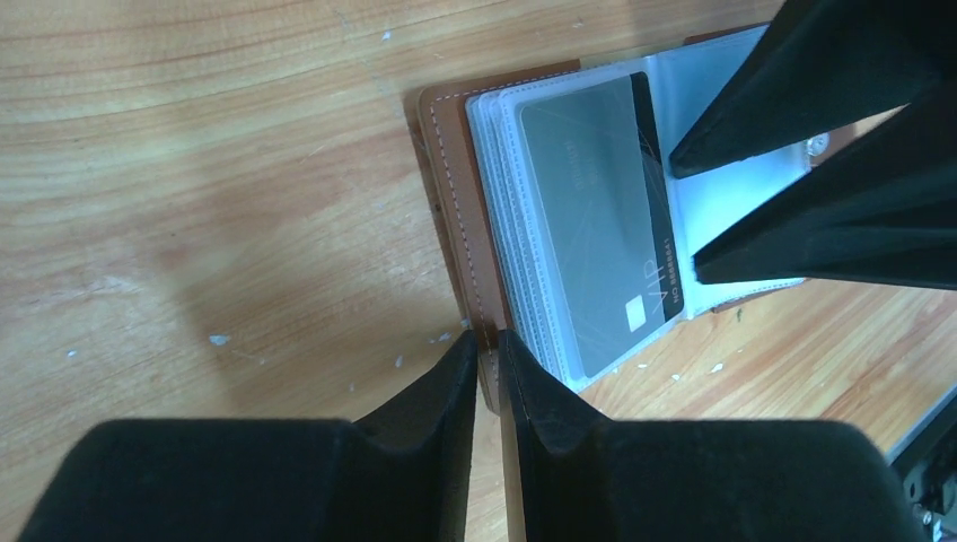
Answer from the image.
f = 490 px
Question: How long is the dark grey credit card at its longest point? (Unit: mm) Tell me briefly.
Answer: The real-world length of the dark grey credit card comes to approximately 84 millimetres.

